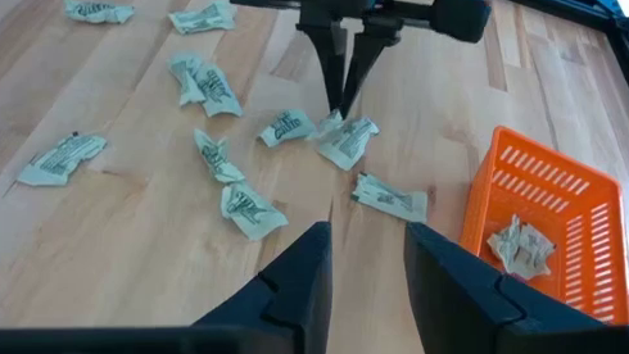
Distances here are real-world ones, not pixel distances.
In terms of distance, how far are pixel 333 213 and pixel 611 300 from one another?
201 millimetres

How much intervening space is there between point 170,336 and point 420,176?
0.338 meters

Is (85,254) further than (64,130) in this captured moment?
No

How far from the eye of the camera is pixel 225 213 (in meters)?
0.292

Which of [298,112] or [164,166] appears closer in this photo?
[164,166]

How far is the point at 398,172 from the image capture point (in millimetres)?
354

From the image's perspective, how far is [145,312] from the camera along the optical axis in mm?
255

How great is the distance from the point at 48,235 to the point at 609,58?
662 mm

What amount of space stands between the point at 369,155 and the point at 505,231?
0.419 ft

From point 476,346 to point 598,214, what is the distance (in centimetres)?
32.8

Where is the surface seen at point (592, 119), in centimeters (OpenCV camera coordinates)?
(31.7, -6.5, 45.7)

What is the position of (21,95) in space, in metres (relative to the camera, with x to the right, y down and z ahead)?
(-0.217, -0.060, 0.319)

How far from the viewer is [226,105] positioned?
344 mm

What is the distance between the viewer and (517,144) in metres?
0.330

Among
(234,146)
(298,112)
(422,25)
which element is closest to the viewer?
(422,25)

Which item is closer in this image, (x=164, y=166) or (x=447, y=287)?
(x=447, y=287)

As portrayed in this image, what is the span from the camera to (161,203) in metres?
0.295

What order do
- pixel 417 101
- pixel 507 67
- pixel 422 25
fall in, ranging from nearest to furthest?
1. pixel 422 25
2. pixel 417 101
3. pixel 507 67

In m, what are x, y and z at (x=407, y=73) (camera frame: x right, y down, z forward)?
(0.097, -0.108, 0.431)

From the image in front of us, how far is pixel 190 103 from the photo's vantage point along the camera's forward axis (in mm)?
349

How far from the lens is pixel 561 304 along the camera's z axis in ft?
0.207

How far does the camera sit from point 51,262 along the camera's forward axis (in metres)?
0.259

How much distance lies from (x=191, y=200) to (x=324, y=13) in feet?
0.535
